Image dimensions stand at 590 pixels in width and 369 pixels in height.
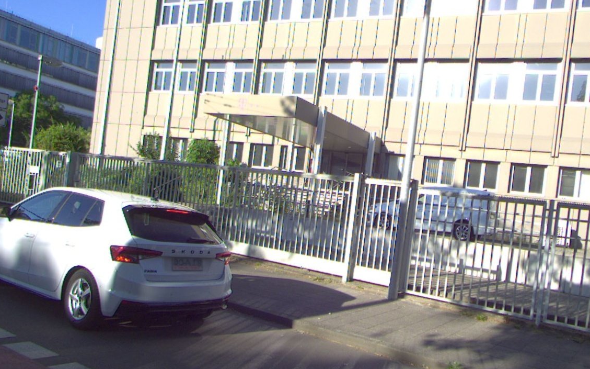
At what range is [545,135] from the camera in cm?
2528

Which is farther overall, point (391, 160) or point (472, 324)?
point (391, 160)

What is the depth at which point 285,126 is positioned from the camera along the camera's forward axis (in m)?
23.8

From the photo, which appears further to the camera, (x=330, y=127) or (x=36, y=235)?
(x=330, y=127)

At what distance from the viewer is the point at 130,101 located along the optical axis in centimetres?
3996

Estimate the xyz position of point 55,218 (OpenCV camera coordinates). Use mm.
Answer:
(-2764, 389, 6322)

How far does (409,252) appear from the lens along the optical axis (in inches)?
368

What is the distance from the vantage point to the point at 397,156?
96.4ft

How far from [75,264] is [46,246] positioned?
62cm

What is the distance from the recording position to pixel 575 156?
2440cm

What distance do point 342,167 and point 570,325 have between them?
2401 centimetres

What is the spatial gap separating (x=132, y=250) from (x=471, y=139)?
80.6 feet

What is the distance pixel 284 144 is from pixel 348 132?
8.00 m

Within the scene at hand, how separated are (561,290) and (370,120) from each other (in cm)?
1977

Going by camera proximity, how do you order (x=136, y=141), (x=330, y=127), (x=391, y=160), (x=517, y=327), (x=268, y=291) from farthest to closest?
(x=136, y=141) > (x=391, y=160) > (x=330, y=127) > (x=268, y=291) > (x=517, y=327)

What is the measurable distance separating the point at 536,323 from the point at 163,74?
3543 cm

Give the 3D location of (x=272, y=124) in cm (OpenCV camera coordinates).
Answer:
(-95, -259, 2372)

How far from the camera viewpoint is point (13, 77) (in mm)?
77237

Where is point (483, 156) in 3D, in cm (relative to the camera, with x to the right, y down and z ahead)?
(1002, -147, 2668)

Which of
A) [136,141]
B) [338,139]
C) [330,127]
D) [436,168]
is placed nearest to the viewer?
[330,127]

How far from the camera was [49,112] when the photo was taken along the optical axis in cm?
7303

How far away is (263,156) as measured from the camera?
34.1 metres

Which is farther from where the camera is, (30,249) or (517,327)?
(517,327)
